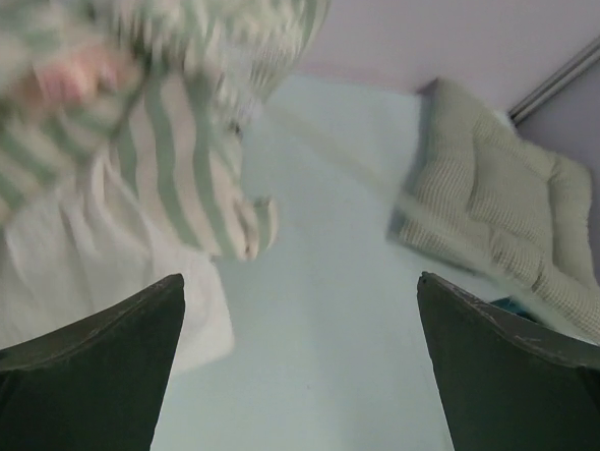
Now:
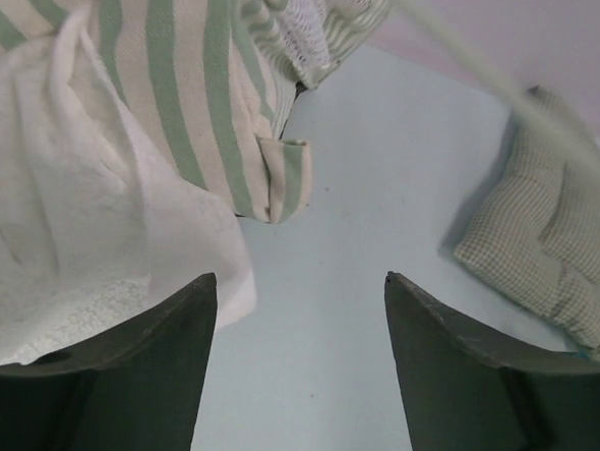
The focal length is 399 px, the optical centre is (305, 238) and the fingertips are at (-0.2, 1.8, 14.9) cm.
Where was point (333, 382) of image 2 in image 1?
[326, 370]
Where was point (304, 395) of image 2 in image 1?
[305, 388]
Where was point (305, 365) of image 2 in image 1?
[300, 363]
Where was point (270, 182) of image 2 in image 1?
[246, 230]
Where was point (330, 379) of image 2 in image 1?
[323, 368]
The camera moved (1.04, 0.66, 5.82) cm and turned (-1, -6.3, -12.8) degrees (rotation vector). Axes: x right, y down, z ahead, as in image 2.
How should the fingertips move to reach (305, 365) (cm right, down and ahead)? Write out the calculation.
Same point in image 1: (300, 363)
Lens distortion: small, but the point shifts too little to triangulate reliably
Depth ≈ 37.9 cm
Right of the camera = (x − centre x) × depth / focal length = (305 − 305) × 37.9 / 399 = 0.0 cm
Down from the camera = (y − centre y) × depth / focal length = (365 − 238) × 37.9 / 399 = 12.1 cm
Offset = (right, down, depth) − fingertips = (0.0, 12.1, 37.9) − (-0.2, 1.8, 14.9) = (0.2, 10.3, 23.0) cm
Between the fingers? no
